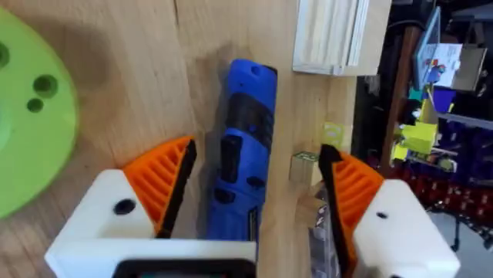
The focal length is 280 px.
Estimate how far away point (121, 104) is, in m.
0.160
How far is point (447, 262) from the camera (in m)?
0.125
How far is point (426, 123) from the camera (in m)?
1.342
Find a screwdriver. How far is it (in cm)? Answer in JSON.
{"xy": [243, 154], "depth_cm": 20.3}
